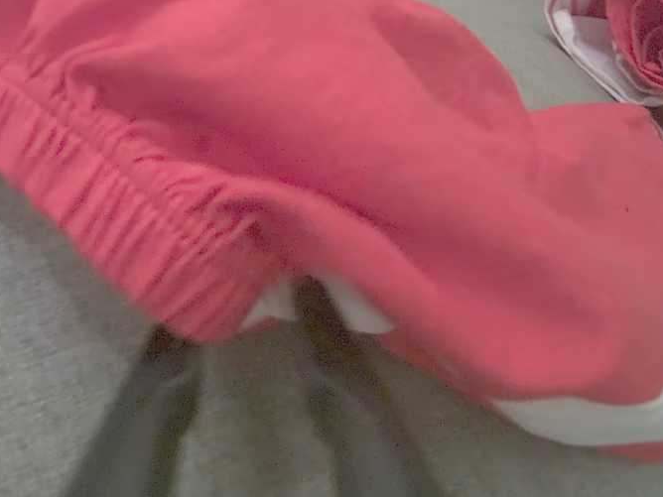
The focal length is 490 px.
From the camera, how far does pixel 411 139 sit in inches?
3.16

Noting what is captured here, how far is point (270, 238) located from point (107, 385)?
53 millimetres

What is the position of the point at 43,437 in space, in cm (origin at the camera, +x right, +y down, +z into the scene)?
(-5.7, 3.8, 8.8)

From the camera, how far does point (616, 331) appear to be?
93 mm

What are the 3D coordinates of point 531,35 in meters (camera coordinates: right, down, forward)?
(0.128, -0.138, 0.336)

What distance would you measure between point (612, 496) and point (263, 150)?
0.458ft

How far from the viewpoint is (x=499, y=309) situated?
0.089 meters

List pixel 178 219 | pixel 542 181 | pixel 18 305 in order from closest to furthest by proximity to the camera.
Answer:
1. pixel 178 219
2. pixel 18 305
3. pixel 542 181

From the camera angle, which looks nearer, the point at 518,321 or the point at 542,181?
the point at 518,321

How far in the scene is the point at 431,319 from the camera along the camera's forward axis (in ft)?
0.269

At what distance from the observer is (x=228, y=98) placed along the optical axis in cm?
7.7

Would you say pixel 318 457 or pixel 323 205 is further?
pixel 318 457

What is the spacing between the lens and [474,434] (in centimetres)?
13.5

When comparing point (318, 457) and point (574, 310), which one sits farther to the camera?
point (318, 457)

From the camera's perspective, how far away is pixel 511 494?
0.130 metres

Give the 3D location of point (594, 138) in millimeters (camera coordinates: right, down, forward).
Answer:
(99, -42, 201)

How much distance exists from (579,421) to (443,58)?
101 mm

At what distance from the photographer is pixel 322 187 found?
0.268 ft

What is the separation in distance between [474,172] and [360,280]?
1.04 inches

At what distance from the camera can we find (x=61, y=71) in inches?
3.13

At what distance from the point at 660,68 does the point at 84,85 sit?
32.6 cm

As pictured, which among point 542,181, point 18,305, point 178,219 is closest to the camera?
point 178,219

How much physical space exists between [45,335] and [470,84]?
0.138m
